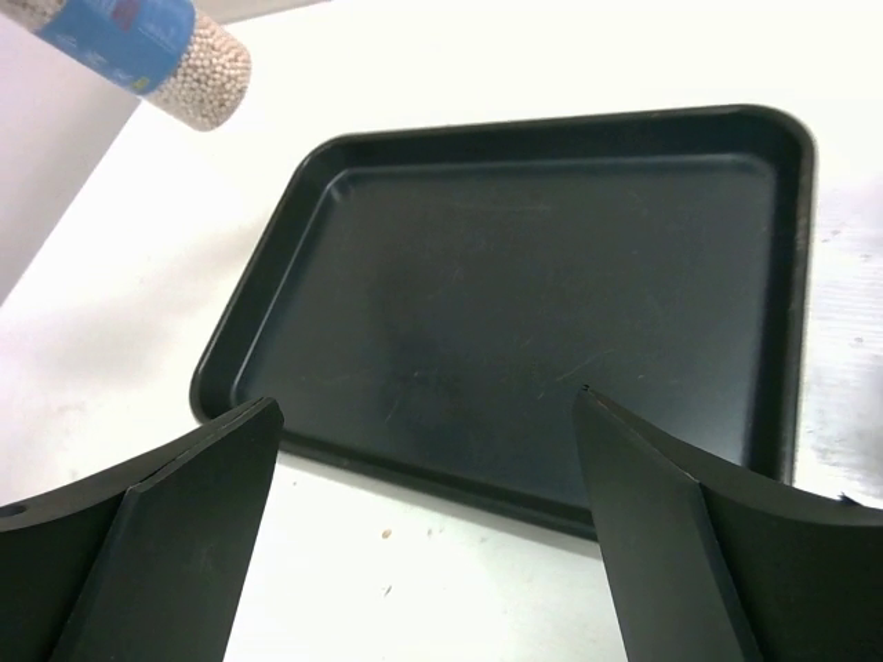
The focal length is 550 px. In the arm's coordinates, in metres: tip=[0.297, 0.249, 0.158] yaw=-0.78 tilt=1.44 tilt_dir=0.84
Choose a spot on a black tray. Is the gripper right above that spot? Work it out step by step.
Black tray: at (443, 279)
Spot straight below the gripper: (539, 508)
Error right in the image ~ -0.049 m
Error up in the image ~ 0.152 m
Image right, in the arm's axes = (cos(yaw), sin(yaw)) = (cos(-0.78), sin(-0.78)) = (0.711, -0.703)
Image up, in the arm's axes = (-sin(yaw), cos(yaw)) = (0.703, 0.711)
Move = error right * image right + error up * image up = -0.049 * (0.711, -0.703) + 0.152 * (0.703, 0.711) = (0.072, 0.143) m
Goal = tip + move = (0.297, 0.249) + (0.072, 0.143) = (0.369, 0.392) m
Length of the move = sqrt(0.072**2 + 0.143**2) = 0.160 m
Lined up (within 0.02 m)? 0.160 >= 0.02, so no
